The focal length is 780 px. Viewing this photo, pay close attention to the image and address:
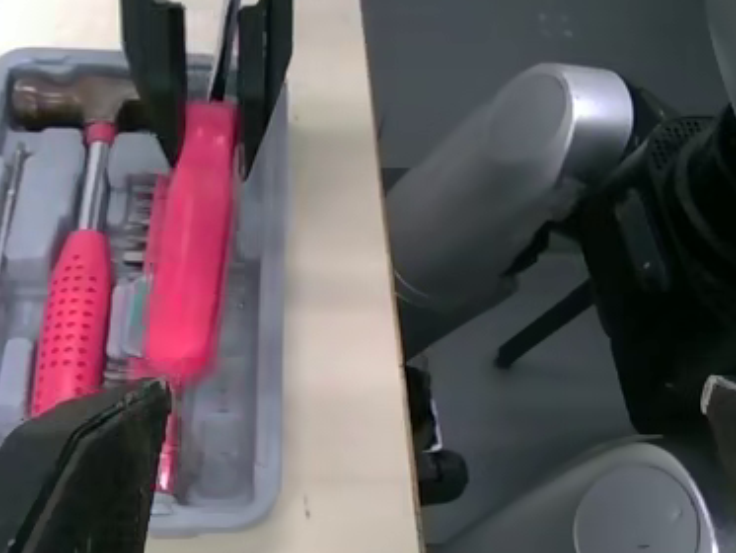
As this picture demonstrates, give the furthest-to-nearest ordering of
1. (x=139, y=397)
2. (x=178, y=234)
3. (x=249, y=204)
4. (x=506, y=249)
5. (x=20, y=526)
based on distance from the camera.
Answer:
(x=506, y=249)
(x=249, y=204)
(x=178, y=234)
(x=139, y=397)
(x=20, y=526)

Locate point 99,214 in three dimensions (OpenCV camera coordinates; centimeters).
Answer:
(-9.8, -2.2, 28.5)

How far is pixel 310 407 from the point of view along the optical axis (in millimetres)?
264

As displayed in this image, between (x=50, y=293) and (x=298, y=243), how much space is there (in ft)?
0.30

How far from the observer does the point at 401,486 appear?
25.2 centimetres

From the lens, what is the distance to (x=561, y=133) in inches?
15.84

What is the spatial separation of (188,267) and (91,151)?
0.12 metres

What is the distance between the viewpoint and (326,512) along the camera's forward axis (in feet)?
0.80

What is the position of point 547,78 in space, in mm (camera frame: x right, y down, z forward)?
(97, -106, 424)

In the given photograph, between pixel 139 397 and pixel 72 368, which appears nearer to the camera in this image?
pixel 139 397

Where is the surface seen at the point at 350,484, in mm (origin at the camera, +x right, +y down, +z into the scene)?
(-6, 68, 250)

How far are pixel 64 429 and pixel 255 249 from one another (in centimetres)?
20.8

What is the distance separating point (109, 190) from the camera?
0.30m

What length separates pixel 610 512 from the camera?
31.7 centimetres

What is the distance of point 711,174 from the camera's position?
316 mm

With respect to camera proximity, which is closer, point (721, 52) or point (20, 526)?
point (20, 526)

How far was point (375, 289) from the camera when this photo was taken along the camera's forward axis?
293mm

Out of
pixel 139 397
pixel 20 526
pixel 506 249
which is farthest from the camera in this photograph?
pixel 506 249

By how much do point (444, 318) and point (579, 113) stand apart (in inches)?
7.04

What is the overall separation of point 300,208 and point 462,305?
0.23m

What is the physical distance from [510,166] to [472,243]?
0.188 feet

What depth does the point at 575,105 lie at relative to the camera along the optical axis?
15.90 inches

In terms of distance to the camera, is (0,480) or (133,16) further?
(133,16)
